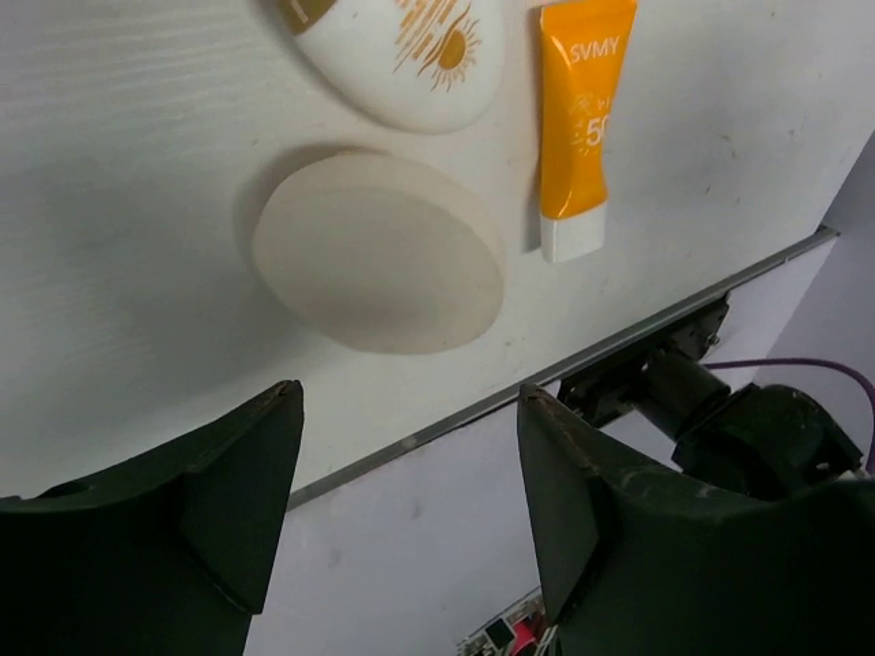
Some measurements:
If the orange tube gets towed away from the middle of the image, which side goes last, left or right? Left
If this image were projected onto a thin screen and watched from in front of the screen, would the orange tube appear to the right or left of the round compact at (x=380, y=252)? Right
